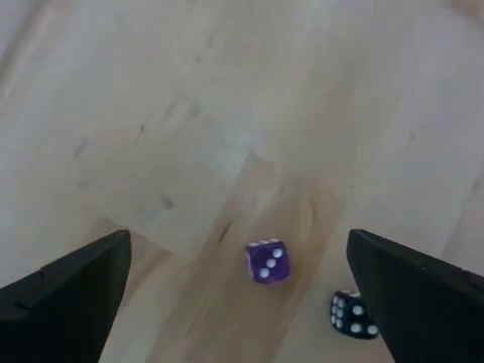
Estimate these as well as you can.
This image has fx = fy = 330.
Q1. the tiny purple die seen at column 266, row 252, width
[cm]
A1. Roughly 1.4 cm

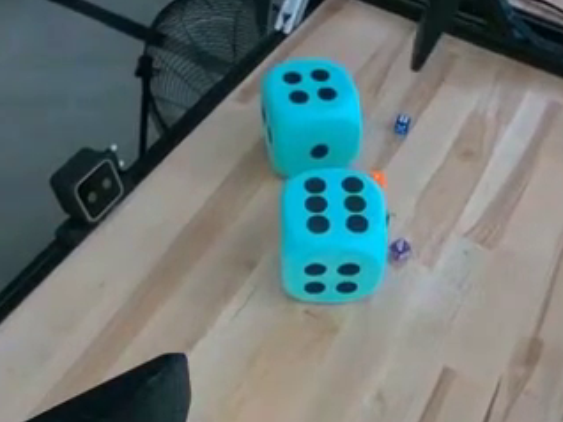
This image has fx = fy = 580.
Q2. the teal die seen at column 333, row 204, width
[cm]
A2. Roughly 7.7 cm

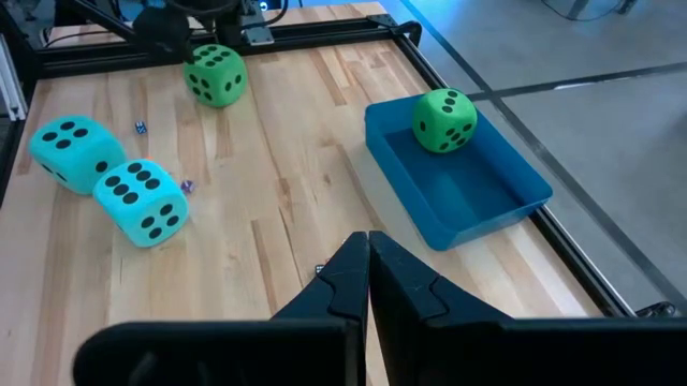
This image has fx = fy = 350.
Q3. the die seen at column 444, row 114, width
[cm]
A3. Roughly 10.0 cm

